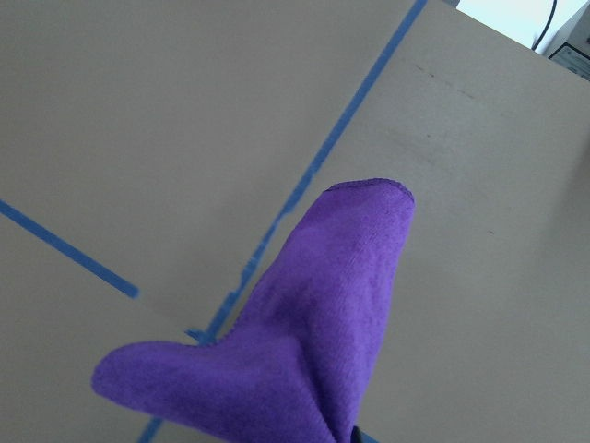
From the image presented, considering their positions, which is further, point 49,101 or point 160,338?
point 49,101

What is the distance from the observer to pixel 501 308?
1.243ft

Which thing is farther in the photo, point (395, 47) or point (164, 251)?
point (395, 47)

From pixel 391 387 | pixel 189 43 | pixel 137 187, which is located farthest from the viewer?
pixel 189 43

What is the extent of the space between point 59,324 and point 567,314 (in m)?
0.447

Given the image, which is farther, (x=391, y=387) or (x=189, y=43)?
(x=189, y=43)

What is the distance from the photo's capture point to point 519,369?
369 millimetres

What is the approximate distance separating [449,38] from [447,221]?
188 mm

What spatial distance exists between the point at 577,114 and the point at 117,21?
46.3 cm

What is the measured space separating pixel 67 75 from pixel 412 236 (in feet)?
1.195

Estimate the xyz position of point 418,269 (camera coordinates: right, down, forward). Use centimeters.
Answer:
(11.1, 4.4, 38.4)

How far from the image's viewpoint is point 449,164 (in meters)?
0.403

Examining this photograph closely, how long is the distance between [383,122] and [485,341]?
220 millimetres

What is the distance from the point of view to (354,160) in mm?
403

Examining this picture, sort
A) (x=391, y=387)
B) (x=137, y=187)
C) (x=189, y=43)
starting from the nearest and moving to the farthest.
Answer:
(x=391, y=387)
(x=137, y=187)
(x=189, y=43)

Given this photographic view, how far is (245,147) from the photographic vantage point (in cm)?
40.3

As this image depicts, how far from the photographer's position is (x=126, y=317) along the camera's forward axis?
0.372m

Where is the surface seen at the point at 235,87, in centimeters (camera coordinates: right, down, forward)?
(-5.9, -12.9, 41.4)

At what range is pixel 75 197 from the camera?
0.391 meters

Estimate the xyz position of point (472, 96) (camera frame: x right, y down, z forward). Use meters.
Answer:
(0.172, -0.121, 0.416)

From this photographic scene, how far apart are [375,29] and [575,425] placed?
405 mm

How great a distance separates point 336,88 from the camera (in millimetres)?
416

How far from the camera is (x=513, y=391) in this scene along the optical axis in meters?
0.365
